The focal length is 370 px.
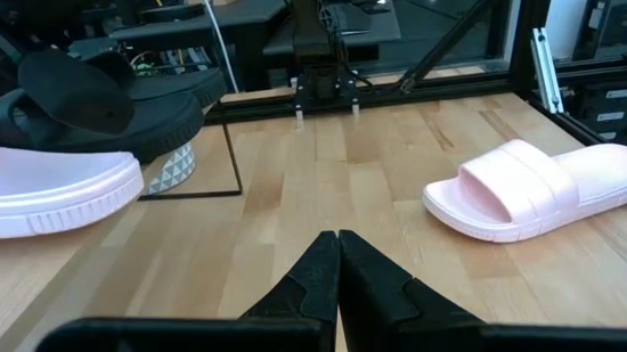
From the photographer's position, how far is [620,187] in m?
0.39

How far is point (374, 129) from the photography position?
25.01 inches

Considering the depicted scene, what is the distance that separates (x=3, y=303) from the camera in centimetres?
17.8

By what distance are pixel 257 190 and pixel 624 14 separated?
11.451ft

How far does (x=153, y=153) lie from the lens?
0.923 feet

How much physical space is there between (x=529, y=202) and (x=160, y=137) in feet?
1.13

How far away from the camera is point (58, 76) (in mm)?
204

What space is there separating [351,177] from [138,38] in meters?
0.81

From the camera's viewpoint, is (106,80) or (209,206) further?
(209,206)

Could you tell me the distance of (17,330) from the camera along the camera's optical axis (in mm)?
167

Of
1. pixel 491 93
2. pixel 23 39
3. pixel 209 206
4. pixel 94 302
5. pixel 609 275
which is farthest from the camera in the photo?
pixel 491 93

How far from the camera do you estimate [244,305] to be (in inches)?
13.55

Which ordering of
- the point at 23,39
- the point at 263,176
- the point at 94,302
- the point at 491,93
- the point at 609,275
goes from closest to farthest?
the point at 23,39, the point at 609,275, the point at 94,302, the point at 263,176, the point at 491,93

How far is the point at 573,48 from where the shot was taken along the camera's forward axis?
3.12m

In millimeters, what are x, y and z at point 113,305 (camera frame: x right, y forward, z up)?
(-200, 359, -130)

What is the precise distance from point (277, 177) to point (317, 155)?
7.9 centimetres

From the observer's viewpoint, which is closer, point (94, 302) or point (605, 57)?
point (94, 302)

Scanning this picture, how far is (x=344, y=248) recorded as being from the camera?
89 millimetres

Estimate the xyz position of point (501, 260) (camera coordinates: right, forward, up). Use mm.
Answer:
(181, 357, -82)

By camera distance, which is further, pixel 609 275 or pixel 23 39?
pixel 609 275

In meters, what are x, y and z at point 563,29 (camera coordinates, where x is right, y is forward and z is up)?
(2.043, 3.060, 1.201)

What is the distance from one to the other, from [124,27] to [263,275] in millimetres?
1003

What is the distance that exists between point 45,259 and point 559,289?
38.8 centimetres
